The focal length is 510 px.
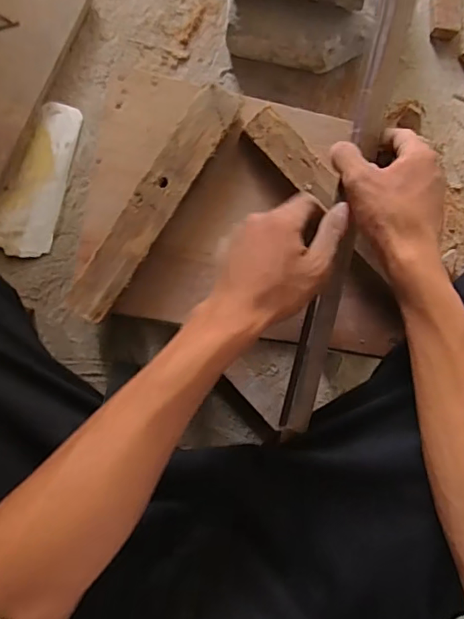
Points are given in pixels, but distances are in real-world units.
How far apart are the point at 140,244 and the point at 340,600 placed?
33.9cm

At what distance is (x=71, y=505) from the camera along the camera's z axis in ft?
0.977

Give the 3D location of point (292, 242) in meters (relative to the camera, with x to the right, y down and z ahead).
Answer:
(0.047, -0.050, 0.383)

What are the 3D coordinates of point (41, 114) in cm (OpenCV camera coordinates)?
(-24.8, -25.5, 69.7)

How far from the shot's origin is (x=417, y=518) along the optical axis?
39.4cm

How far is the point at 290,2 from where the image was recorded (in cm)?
65.1

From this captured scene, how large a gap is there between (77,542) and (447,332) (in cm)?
26.6

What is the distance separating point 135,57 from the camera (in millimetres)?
719

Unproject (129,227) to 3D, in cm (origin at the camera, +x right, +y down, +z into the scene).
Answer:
(-8.8, -7.0, 45.5)

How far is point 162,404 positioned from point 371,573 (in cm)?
22.5

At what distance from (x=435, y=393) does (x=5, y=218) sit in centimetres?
58.3

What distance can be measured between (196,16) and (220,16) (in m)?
0.033

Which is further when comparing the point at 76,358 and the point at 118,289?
the point at 76,358

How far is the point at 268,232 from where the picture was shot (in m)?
0.390

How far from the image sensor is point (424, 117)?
743 millimetres

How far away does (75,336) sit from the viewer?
688 mm

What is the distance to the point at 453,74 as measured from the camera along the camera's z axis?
742mm

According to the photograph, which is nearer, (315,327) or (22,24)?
(315,327)

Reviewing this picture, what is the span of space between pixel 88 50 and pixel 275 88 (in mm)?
257

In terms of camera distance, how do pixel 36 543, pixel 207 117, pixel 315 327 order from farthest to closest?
pixel 207 117
pixel 315 327
pixel 36 543

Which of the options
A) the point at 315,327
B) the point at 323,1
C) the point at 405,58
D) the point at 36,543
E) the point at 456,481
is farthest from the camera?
the point at 405,58

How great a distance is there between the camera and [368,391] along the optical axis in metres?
0.434
